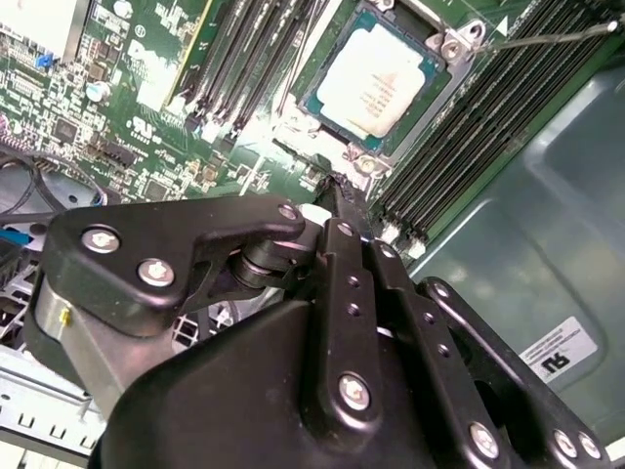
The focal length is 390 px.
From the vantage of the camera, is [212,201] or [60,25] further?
[60,25]

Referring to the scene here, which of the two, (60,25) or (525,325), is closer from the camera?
(525,325)

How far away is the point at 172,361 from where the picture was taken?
0.214 feet

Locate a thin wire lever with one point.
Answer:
(547,39)

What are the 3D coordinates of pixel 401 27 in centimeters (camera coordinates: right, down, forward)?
(4.3, -9.7, 18.4)

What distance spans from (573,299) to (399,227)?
0.101 m

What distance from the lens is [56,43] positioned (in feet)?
0.624

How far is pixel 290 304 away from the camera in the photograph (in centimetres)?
9.1

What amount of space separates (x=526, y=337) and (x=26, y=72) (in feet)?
0.909

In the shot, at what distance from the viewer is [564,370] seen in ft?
0.444

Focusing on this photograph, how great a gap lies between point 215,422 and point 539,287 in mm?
153

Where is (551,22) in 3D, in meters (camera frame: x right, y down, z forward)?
(0.113, -0.098, 0.180)

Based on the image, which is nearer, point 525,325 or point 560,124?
point 525,325

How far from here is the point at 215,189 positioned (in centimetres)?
23.7

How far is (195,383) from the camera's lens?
0.061 m

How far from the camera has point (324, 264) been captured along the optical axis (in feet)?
0.340

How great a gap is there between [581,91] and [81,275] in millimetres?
235

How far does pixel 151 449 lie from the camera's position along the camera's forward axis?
49 mm

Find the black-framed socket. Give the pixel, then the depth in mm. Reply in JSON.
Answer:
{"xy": [427, 109], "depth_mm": 204}

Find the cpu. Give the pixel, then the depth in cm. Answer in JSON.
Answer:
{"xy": [376, 82], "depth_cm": 19.2}
